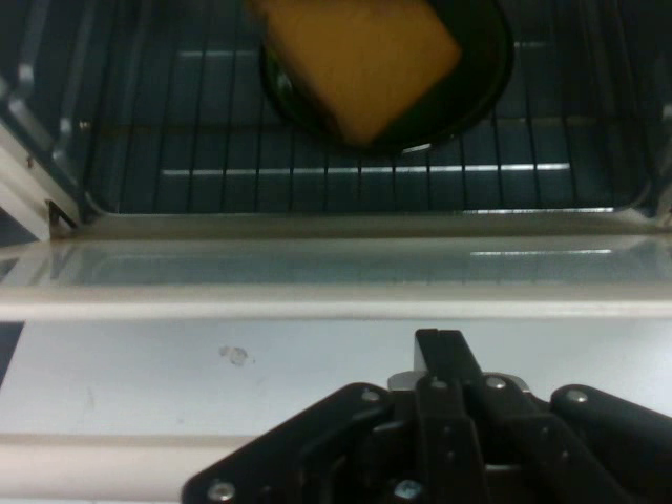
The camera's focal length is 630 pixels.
When the orange-brown wedge-like block at (x=357, y=58) and the point at (x=14, y=142) are compared by camera distance, the farther is the orange-brown wedge-like block at (x=357, y=58).
The dark round dish at (x=462, y=95) appears at a camera distance of forty-seven centimetres.
The estimated depth of the point at (x=385, y=185) from the camera is forty-seven centimetres.
The point at (x=226, y=351) sits forty-four centimetres from the camera.
Along the camera's viewing axis, the point at (x=458, y=99) is forty-seven centimetres out.
